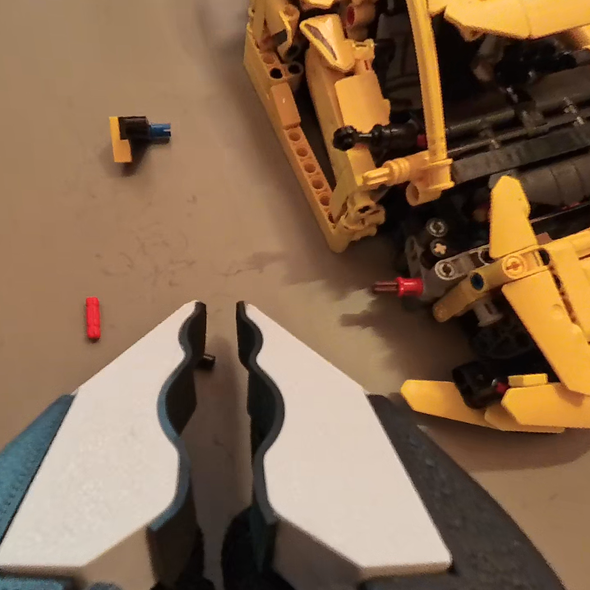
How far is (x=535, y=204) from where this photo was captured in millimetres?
159

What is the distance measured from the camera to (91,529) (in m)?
0.06

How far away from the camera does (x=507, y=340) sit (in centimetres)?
16.1

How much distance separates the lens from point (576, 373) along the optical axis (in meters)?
0.14

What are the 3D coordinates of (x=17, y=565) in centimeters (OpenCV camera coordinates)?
(-3.9, 3.8, 5.3)

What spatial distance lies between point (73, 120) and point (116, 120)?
0.03m

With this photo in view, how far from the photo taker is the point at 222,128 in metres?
0.20

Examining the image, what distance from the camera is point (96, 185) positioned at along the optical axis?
178mm

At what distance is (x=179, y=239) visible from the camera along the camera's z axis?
0.17 m

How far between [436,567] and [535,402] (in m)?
0.09

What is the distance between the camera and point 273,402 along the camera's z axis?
0.09 metres

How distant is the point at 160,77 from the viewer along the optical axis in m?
0.21

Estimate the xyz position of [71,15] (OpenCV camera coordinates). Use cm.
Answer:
(-10.5, -12.6, 21.2)

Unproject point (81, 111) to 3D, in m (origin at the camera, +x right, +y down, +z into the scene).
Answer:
(-0.093, -0.077, 0.191)
